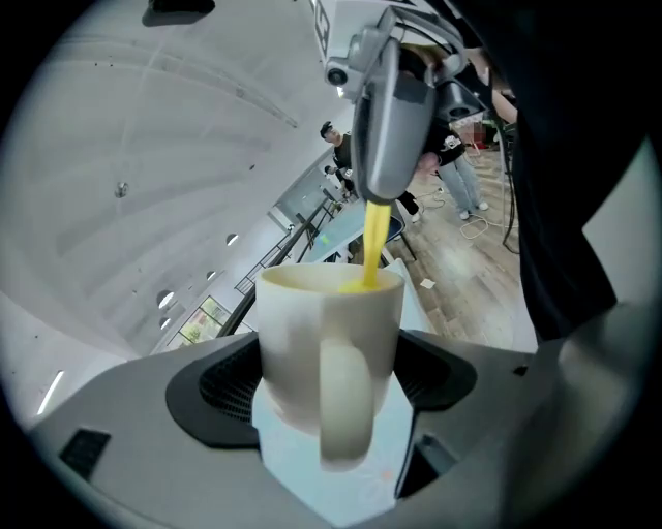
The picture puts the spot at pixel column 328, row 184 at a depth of 18.0 ft.
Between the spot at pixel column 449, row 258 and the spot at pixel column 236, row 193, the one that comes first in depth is the spot at pixel column 449, row 258.
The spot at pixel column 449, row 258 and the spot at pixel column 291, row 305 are 5.4 ft apart.
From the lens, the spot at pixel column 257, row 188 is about 16.7 ft away.
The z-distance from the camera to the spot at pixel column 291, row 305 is 0.3 ft.
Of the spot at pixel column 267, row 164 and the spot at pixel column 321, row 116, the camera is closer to the spot at pixel column 321, row 116.
